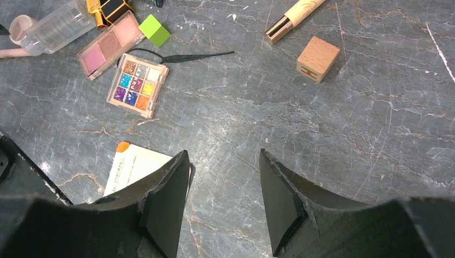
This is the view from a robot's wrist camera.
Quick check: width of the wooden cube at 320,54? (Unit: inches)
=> 1.2 inches.
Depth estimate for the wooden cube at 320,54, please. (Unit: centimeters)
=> 22.6 centimeters.
